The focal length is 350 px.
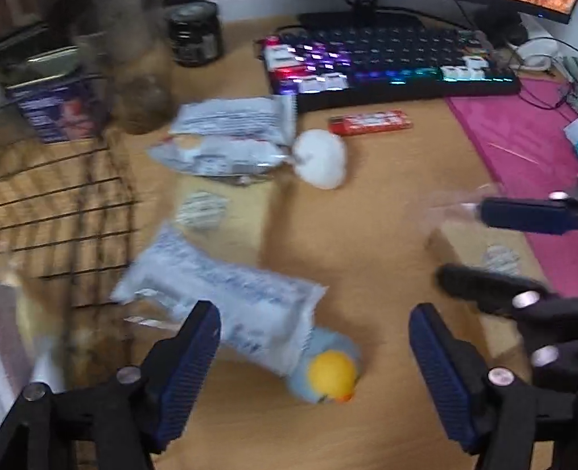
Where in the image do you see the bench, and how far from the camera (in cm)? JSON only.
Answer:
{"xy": [345, 447], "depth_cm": 18.7}

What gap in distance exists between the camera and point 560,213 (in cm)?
13.7

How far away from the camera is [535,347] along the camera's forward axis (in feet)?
0.32

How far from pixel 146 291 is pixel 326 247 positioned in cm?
13.1

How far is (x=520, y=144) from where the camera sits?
30.6 cm

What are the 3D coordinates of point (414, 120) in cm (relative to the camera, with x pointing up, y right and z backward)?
(11.4, 12.6, -32.2)

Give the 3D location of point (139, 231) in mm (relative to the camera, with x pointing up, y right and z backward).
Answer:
(1, -119, -261)

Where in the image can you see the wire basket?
(49,219)

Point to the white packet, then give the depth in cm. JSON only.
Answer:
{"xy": [226, 293], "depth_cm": 18.9}

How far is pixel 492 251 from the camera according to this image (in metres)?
0.23

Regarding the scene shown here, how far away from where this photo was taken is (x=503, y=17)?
0.38m

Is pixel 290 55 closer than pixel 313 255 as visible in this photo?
No

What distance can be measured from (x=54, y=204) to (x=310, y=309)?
25.3 cm

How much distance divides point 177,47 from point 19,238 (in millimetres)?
264

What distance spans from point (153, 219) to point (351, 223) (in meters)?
0.16

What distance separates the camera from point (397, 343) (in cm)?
22.0

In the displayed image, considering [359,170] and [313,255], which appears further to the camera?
[359,170]

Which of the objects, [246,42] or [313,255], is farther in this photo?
[246,42]

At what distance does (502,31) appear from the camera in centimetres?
38.6

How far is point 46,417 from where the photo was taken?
5.9cm
